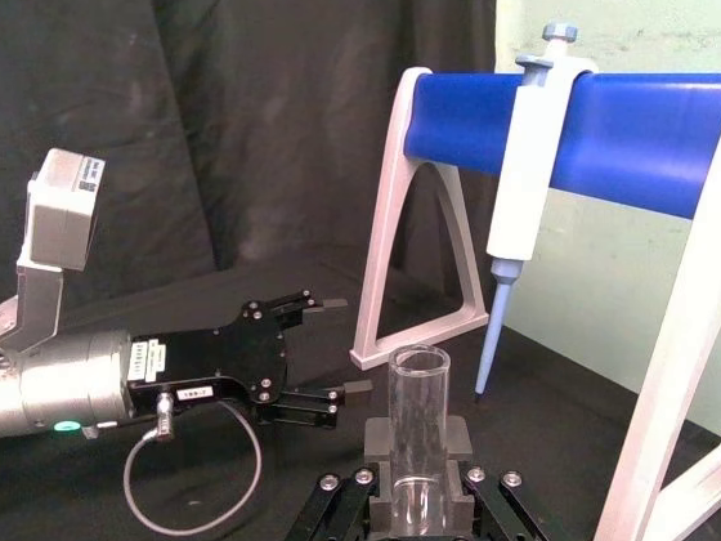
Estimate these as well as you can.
The range from the camera to the spot at 346,241 is 85.4 cm.
Taking depth into account, the tube @ 419,405 and the spot at 83,210 are 17.2 cm apart.
Out of the tube @ 419,405 and the spot at 341,126, the one further from the camera is the spot at 341,126.
The distance from the camera to the spot at 75,432 is 44.4 cm.
Along the camera's viewing axis, the spot at 458,268 is 55.6 cm out.
Of the spot at 83,210 and the spot at 137,211, the one with the larger depth is the spot at 137,211.
